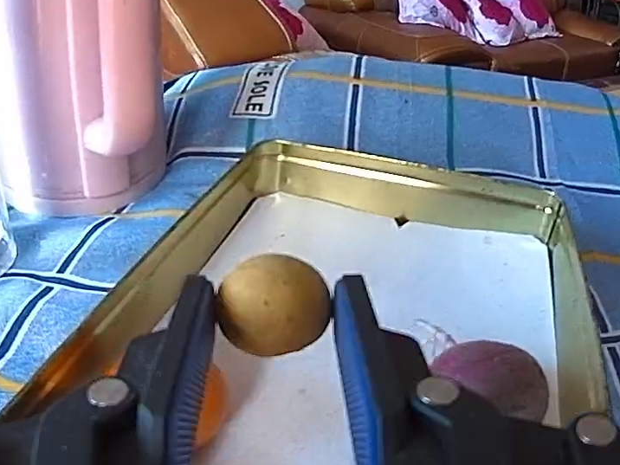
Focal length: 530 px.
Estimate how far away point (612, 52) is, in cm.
278.5
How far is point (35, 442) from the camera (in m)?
0.064
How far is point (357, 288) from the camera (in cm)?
11.0
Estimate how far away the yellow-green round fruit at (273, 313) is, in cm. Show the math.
Actual span ≈ 2.3 cm
Endpoints: (273, 254), (273, 355)
Apparent span = 355 - 254 = 101 px
Depth = focal length · actual span / apparent span = 530 · 2.3 / 101 = 12.1 cm
